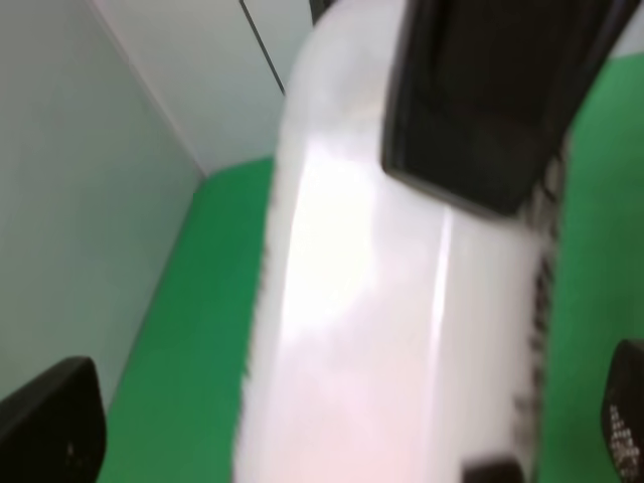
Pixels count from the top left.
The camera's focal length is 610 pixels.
(1) Under 1000 mm from the camera, the spot at pixel 231,37?
Solution: Yes.
(2) camera to the spot at pixel 625,294 distance pls
[millimeters]
Solution: Approximately 358 mm.
(3) How distant is the spot at pixel 231,37 from the spot at pixel 198,399 (millimeters)?
Solution: Approximately 378 mm.
